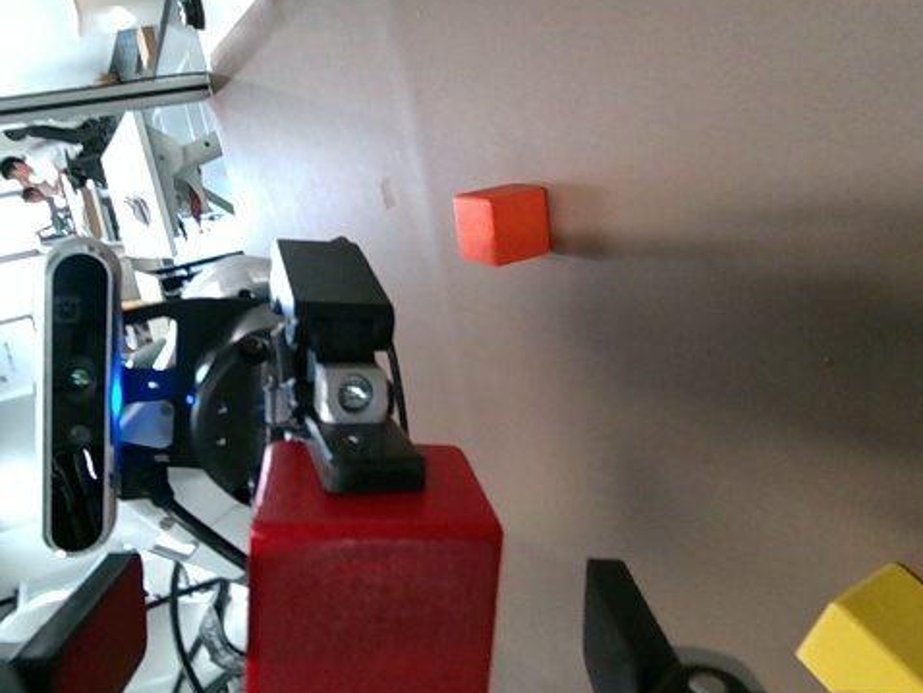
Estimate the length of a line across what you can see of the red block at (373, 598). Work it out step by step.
Physical size ≈ 6.8 cm
Edge pixels: (252, 596), (495, 602)
Size in pixels = √((495 − 252)² + (602 − 596)²) = 243 px
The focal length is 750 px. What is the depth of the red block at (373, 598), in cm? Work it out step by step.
Distance = focal length × physical size / size in pixels = 750 × 6.8 / 243 = 21.0 cm
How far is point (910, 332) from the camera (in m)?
0.322
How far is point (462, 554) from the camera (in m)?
0.209
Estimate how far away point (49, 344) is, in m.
0.284
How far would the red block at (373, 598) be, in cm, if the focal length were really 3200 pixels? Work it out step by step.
Distance = focal length × physical size / size in pixels = 3200 × 6.8 / 243 = 89.5 cm
